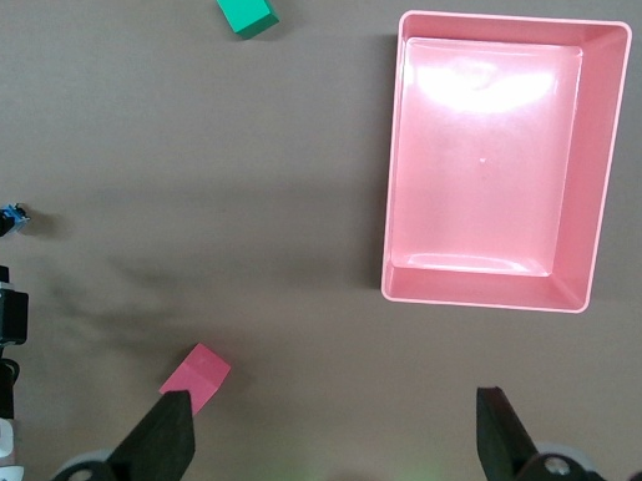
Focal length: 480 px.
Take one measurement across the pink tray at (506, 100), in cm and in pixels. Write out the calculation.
Real size ≈ 32.5 cm
Opposite edges: (496, 306), (516, 17)
Size in pixels = √((516 - 496)² + (306 - 17)²) = 290 px
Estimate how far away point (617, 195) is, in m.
0.626
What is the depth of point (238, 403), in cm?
72.2
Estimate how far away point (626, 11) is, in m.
0.578
